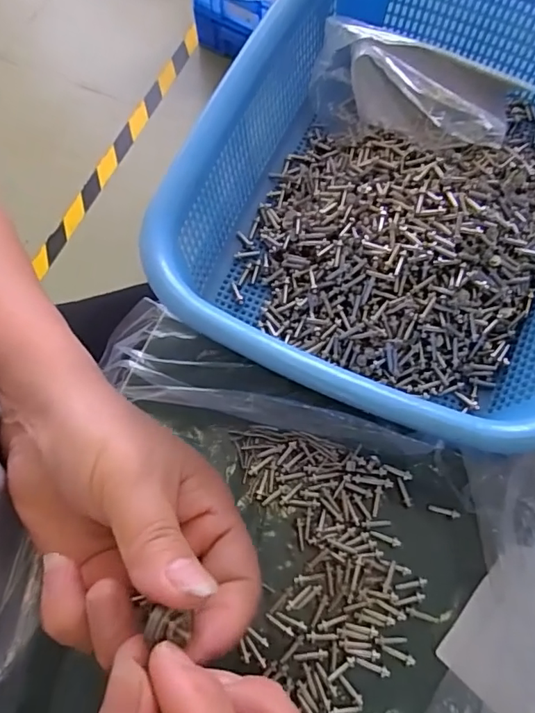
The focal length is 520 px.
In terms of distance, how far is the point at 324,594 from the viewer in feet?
0.790

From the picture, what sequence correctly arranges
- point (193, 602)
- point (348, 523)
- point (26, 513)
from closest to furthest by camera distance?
point (193, 602), point (26, 513), point (348, 523)

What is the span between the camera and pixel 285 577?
244 millimetres

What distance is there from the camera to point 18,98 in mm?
1403

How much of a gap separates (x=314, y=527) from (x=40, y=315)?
17.5 cm

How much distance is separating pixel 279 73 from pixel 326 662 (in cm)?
30.6

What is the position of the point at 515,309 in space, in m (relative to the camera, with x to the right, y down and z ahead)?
(0.136, -0.025, 0.280)

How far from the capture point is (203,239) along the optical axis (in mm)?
274

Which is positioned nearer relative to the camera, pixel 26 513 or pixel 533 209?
pixel 26 513

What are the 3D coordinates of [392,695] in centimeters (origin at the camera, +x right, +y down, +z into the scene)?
(5.5, 14.9, 22.9)

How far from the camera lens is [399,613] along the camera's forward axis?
240mm

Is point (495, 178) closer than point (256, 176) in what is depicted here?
Yes

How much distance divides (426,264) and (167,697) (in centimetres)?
21.4

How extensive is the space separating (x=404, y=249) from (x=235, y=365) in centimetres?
10.6

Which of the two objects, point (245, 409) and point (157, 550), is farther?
point (245, 409)

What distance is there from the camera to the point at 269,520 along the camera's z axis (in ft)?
0.836

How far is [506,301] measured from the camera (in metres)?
0.275

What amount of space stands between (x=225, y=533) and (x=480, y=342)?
0.163 metres

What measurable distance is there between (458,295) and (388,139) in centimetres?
10.8

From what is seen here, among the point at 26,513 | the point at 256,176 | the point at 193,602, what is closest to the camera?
the point at 193,602

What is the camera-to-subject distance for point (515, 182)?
289 millimetres

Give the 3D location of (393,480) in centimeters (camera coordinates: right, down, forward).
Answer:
(6.4, 6.2, 26.1)

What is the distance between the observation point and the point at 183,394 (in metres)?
0.272
